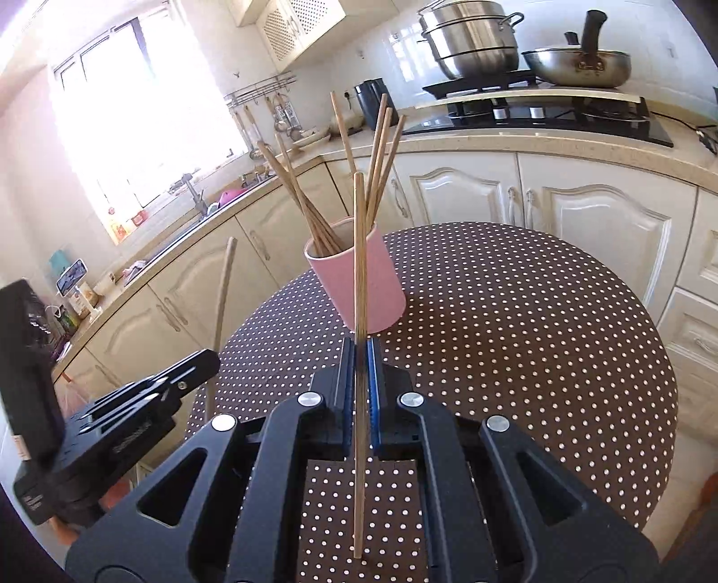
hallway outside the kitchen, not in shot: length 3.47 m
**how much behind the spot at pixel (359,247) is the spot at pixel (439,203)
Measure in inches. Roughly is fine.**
25 in

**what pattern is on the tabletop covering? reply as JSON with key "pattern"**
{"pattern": "polka dots"}

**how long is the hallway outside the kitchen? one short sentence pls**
The hallway is 3.47 m long.

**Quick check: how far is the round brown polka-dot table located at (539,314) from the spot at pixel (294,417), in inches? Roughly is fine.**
10 in

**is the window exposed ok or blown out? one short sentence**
The window is blown out to near white.

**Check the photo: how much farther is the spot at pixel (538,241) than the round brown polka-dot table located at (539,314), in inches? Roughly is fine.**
3 in

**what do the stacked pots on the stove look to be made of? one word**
metal

